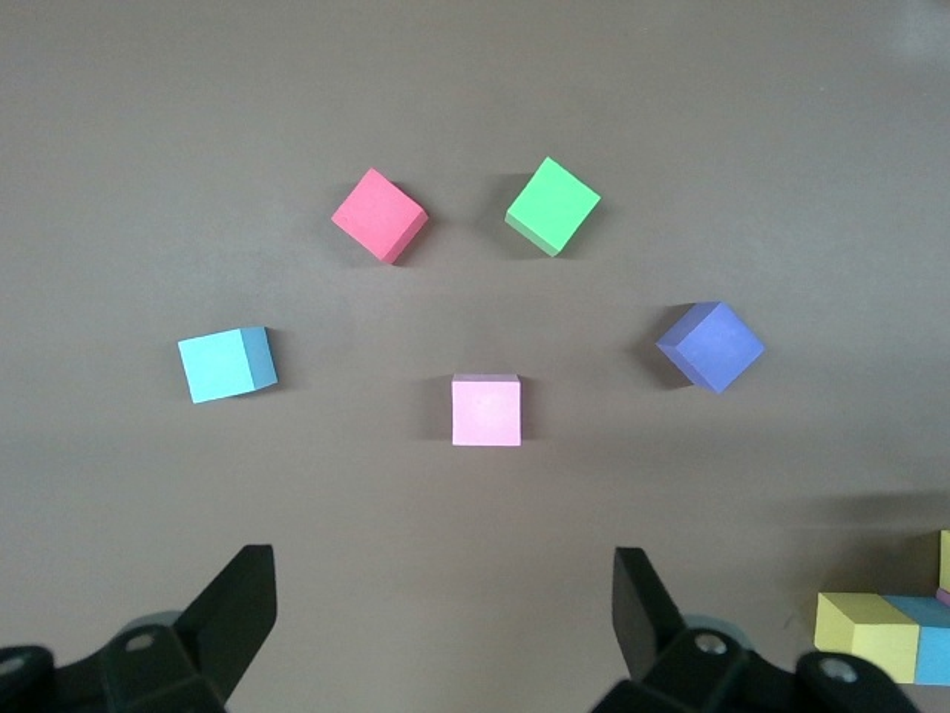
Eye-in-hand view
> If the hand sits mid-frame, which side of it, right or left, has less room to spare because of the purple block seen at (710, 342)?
Right.
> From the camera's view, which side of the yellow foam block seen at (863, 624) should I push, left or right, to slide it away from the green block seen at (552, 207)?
Left.
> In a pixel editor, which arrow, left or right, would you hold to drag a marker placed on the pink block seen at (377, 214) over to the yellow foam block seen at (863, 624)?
Right.
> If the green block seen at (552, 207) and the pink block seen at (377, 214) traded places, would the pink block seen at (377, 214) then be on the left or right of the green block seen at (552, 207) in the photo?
Right.
